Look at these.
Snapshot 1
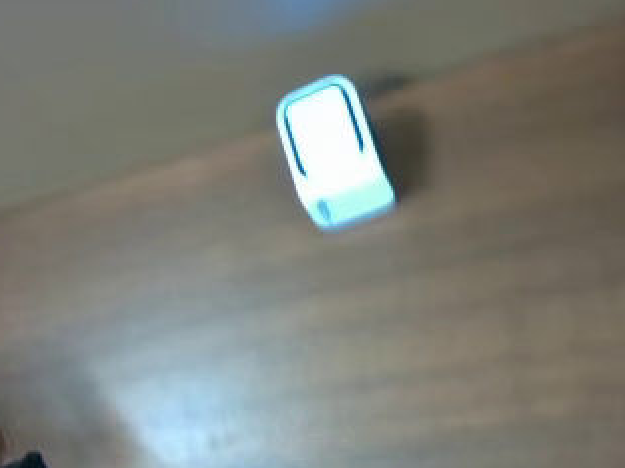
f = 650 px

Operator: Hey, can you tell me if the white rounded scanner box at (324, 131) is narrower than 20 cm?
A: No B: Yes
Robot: B
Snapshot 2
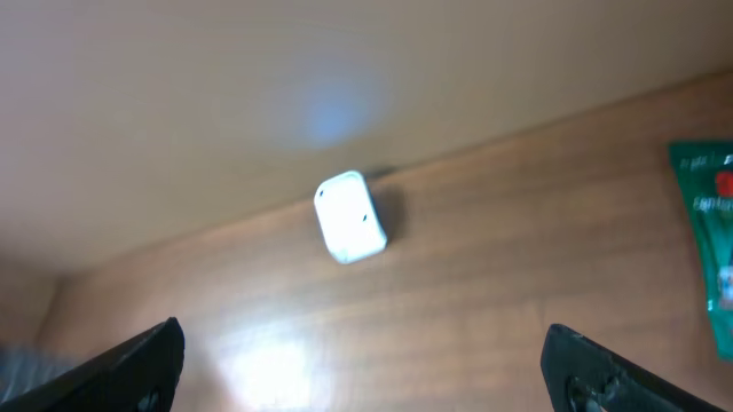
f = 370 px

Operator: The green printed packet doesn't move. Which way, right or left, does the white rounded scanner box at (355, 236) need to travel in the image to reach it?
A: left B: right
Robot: B
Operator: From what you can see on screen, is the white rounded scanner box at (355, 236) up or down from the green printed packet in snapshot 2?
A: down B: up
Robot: A
